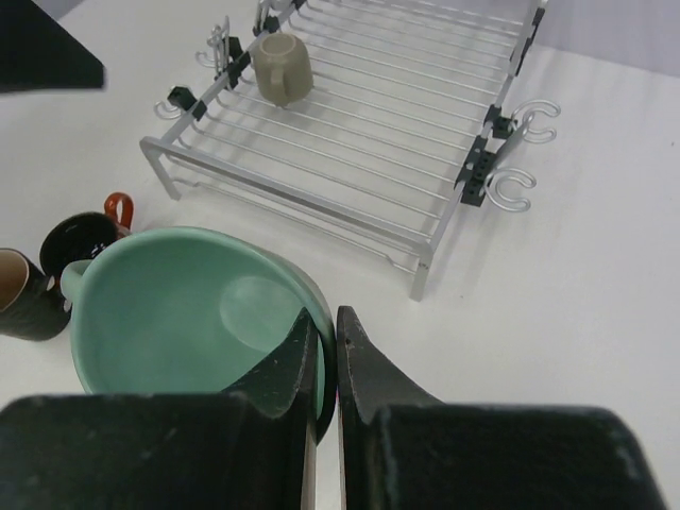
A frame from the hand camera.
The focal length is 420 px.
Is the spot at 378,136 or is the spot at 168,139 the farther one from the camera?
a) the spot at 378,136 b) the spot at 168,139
a
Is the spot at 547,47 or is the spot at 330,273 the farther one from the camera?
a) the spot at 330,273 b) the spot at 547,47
b
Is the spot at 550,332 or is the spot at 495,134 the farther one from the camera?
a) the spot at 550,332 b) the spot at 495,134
b
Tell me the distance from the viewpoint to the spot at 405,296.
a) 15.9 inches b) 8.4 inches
a
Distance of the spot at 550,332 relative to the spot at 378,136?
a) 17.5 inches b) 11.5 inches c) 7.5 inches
b
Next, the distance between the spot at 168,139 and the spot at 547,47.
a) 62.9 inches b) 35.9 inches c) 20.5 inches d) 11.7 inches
c
